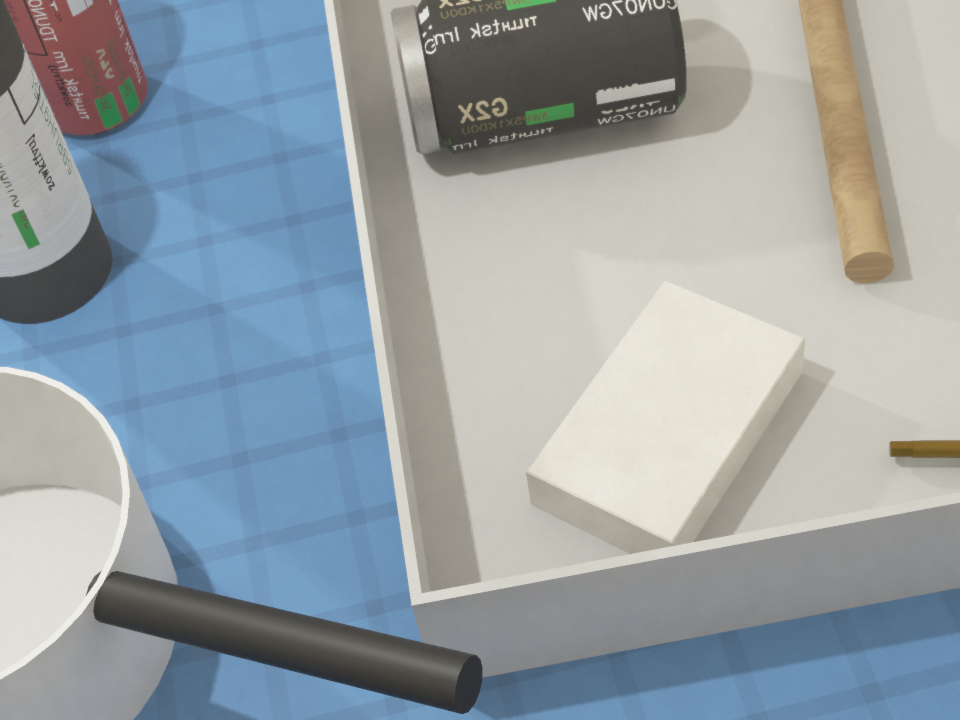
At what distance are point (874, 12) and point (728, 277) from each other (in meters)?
0.22

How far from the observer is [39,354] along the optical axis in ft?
2.84

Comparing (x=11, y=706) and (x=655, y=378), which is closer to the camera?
(x=11, y=706)

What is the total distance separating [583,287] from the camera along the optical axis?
851 mm

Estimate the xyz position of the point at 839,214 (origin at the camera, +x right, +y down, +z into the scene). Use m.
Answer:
(0.185, -0.075, 0.838)

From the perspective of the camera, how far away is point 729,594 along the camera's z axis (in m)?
0.70

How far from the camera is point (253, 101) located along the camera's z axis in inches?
38.06

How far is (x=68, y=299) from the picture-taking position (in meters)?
0.87

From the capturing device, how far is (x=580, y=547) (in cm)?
75.7

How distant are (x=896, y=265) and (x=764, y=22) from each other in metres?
0.20

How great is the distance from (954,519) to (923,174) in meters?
0.26

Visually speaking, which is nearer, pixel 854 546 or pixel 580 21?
pixel 854 546

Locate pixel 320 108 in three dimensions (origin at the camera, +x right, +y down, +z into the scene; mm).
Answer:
(-94, -148, 957)

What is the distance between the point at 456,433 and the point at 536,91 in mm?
191

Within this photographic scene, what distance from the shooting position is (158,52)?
1.00 meters

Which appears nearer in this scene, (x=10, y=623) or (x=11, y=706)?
(x=11, y=706)

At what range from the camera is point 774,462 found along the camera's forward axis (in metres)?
0.77
